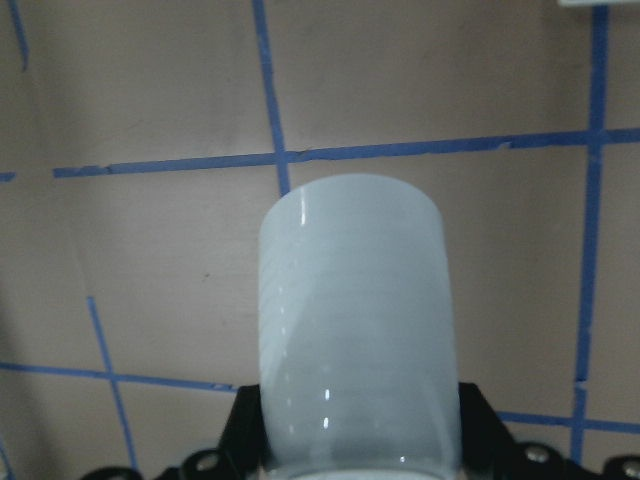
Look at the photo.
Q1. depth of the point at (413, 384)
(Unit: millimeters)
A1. 127 mm

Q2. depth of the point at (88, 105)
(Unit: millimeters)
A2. 435 mm

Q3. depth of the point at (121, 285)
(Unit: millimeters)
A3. 492 mm

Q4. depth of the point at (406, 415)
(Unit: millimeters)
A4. 123 mm

